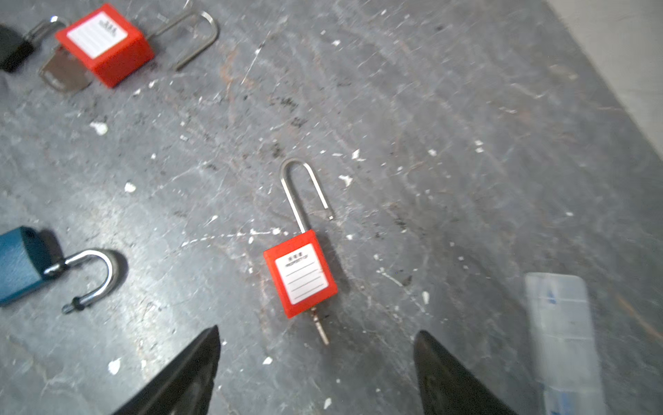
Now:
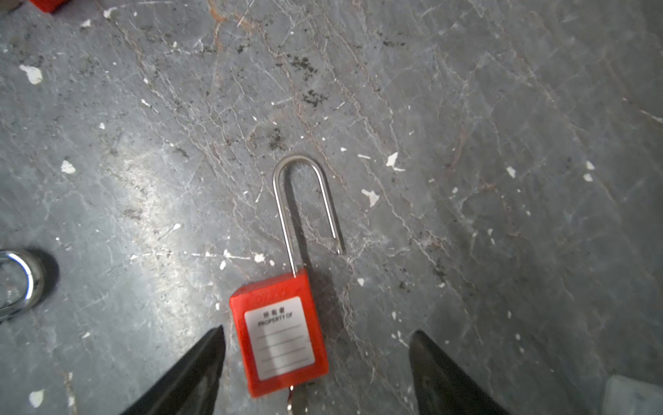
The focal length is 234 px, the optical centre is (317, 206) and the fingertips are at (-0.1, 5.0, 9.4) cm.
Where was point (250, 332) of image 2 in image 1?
[281, 272]
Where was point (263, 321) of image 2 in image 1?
[289, 263]
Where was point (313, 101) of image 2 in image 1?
[298, 124]
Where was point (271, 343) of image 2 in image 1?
[296, 277]
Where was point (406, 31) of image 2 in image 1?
[350, 77]
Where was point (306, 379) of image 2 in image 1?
[324, 300]
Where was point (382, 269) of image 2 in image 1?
[362, 226]
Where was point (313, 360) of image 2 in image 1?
[326, 285]
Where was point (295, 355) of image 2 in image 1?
[313, 283]
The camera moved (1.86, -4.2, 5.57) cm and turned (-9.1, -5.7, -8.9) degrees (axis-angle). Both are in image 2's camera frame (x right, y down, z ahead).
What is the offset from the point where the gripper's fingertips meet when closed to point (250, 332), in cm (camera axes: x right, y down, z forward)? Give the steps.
In image 1: (281, 272)
Lens distortion: small
Corrected for the turn = (281, 272) rotated by (9.1, 5.7, 8.9) degrees = (299, 229)
Disparity in y = 229 − 332 = -103 px
Pixels from centre = 229 − 206 = 23 px
Depth = (focal length × move down − pixels from centre × move ahead) ÷ disparity = (234 × (-4.2) − 23 × 5.57) ÷ (-103) = (-982.8 − 128.11) ÷ (-103) = -1110.91 ÷ (-103) = 10.8 cm
Right of the camera ≈ -3.1 cm
Down from the camera ≈ 5.4 cm
From the fingertips = (right, down, depth) − fingertips = (-3.1, 5.4, 10.8) − (-0.1, 5.0, 9.4) = (-3.0, 0.4, 1.4) cm
If I closed now, would that point be between the fingertips? maybe
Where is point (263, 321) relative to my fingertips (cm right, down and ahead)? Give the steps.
In image 1: (289, 263)
Lens distortion: small
Corrected for the turn = (289, 263) rotated by (9.1, 5.7, 8.9) degrees = (307, 222)
Disparity in y = 222 − 321 = -99 px
Pixels from centre = 222 − 206 = 16 px
Depth = (focal length × move down − pixels from centre × move ahead) ÷ disparity = (234 × (-4.2) − 16 × 5.57) ÷ (-99) = (-982.8 − 89.12) ÷ (-99) = -1071.92 ÷ (-99) = 10.8 cm
Right of the camera ≈ -2.5 cm
Down from the camera ≈ 5.0 cm
From the fingertips = (right, down, depth) − fingertips = (-2.5, 5.0, 10.8) − (-0.1, 5.0, 9.4) = (-2.4, 0.0, 1.4) cm
If I closed now, would that point be between the fingertips? maybe
